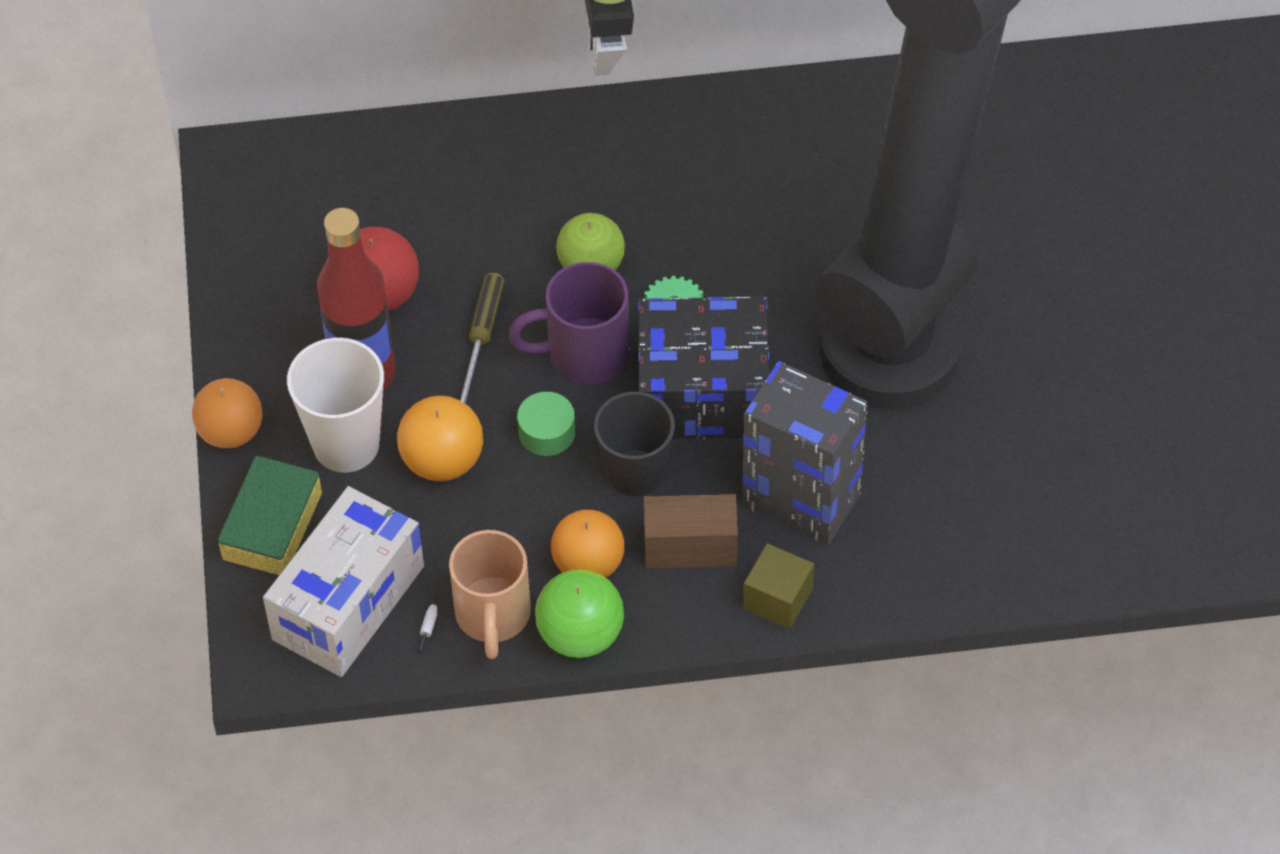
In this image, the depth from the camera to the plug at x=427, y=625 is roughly 3.01 meters.
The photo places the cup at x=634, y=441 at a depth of 3.11 meters.
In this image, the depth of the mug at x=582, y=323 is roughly 3.20 meters.
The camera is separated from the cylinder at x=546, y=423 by 3.11 meters.
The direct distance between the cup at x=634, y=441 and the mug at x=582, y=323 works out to 0.15 meters.
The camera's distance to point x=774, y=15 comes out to 3.36 meters.
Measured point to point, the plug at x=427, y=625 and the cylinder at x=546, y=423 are 0.23 meters apart.
